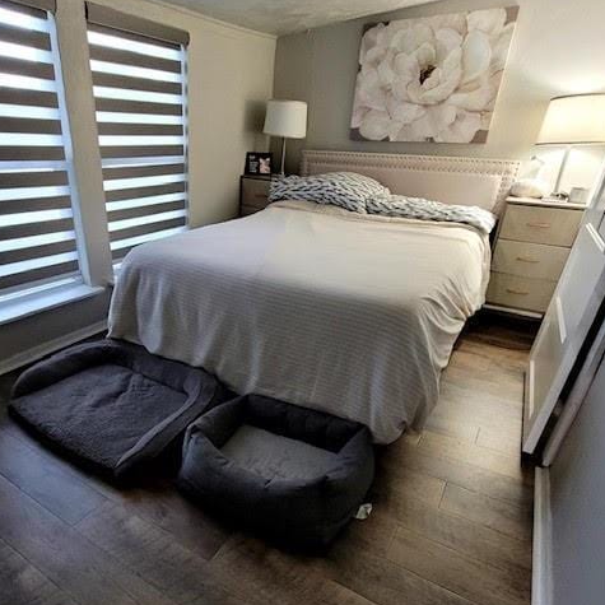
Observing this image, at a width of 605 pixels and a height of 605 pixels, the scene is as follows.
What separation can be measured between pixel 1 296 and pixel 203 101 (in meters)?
2.03

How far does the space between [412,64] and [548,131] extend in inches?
43.9

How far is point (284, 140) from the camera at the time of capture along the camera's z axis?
4.00 metres

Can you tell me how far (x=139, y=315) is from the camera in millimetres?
2069

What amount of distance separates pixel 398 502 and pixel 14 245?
2325 millimetres

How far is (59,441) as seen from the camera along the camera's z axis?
157cm

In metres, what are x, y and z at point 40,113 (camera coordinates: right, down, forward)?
(-1.42, -1.01, 2.17)

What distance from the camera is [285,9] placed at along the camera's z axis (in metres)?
3.11

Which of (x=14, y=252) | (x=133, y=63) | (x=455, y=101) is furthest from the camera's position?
(x=455, y=101)

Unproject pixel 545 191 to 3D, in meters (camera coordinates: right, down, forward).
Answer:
(1.67, -0.75, 3.11)

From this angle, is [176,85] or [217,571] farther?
[176,85]

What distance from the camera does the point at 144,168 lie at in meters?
2.85

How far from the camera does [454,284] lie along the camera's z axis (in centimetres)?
194

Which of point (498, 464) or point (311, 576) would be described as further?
point (498, 464)

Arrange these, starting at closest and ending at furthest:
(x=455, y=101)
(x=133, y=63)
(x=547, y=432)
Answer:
(x=547, y=432) → (x=133, y=63) → (x=455, y=101)

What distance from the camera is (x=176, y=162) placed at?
10.2 ft

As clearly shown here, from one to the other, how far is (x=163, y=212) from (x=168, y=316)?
1.42 metres

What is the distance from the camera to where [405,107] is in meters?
3.44

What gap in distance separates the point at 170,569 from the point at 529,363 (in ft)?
7.42

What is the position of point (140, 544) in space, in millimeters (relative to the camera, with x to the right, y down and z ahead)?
(-539, 804, 1255)

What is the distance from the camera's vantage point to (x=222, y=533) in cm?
133

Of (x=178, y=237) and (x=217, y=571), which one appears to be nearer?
(x=217, y=571)

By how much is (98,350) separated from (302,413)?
1.17 meters
